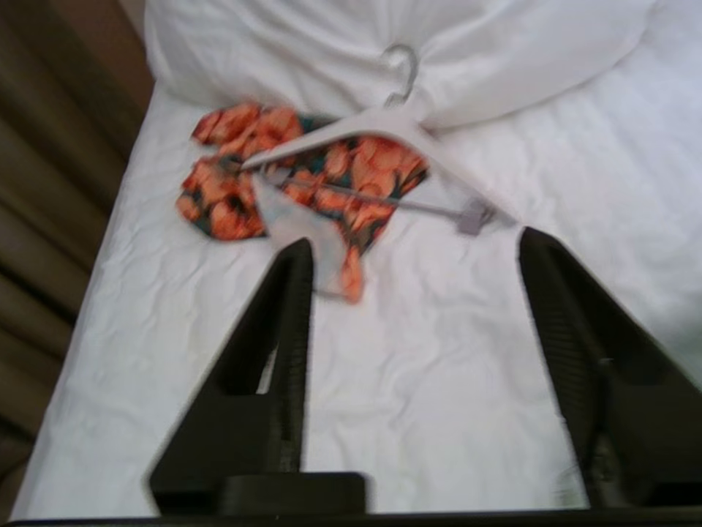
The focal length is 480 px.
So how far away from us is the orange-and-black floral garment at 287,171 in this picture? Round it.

Looks like 77 cm.

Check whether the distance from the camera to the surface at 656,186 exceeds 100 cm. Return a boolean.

false

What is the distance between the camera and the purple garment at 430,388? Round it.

This image doesn't seem to have a purple garment in it.

